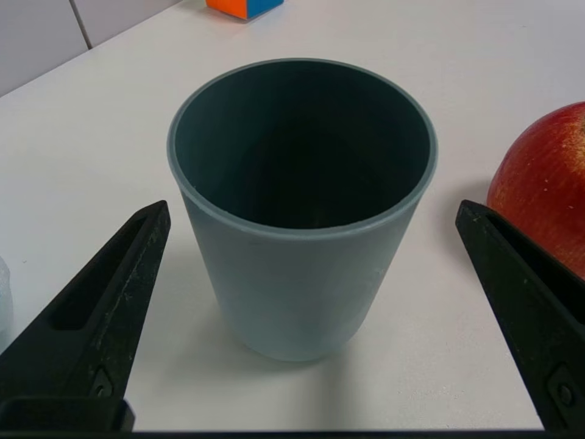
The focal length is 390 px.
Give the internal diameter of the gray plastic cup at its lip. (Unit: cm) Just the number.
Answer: 6
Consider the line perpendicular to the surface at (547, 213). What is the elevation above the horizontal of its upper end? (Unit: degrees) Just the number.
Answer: 7
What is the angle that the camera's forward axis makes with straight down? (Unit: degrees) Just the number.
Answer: 38
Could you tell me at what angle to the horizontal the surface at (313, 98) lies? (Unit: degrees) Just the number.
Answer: 86
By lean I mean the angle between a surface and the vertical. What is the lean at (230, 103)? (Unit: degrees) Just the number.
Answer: 3
